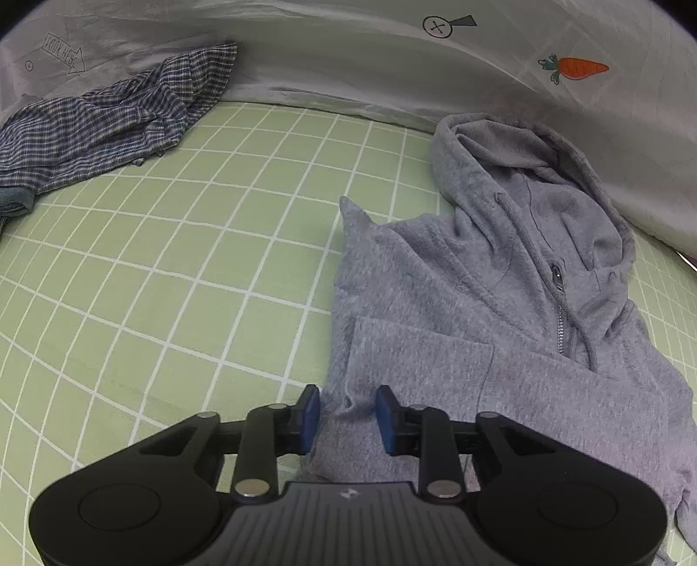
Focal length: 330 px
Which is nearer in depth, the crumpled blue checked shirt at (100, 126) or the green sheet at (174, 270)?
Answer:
green sheet
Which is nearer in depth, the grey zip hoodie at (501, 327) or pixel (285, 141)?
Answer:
grey zip hoodie at (501, 327)
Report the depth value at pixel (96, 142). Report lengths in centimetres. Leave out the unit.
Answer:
23.8
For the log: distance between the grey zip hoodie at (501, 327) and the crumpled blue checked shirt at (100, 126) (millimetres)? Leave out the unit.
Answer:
432
